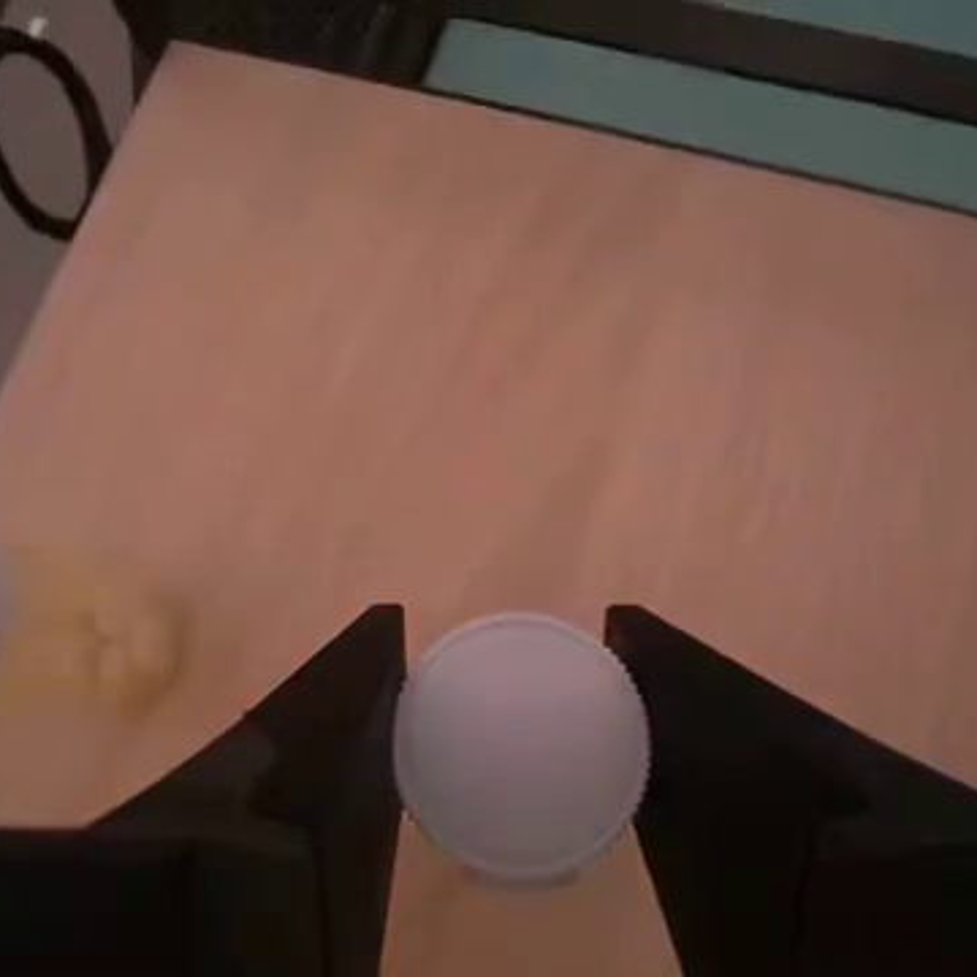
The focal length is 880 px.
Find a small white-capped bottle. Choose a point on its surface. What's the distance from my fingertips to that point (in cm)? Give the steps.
Where the fingertips would meet: at (509, 650), depth ≈ 11.0 cm
Small white-capped bottle: at (522, 747), depth ≈ 8.5 cm
Forward = object depth − fingertip depth = 8.5 − 11.0 = -2.5 cm
Right of the fingertips ≈ -0.1 cm
Down from the fingertips ≈ 0.5 cm
Distance = √(forward² + right² + down²) = √((-2.5)² + (-0.1)² + 0.5²) = 2.6 cm
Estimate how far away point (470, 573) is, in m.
0.151
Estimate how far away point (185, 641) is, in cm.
15.5
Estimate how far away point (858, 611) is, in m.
0.141
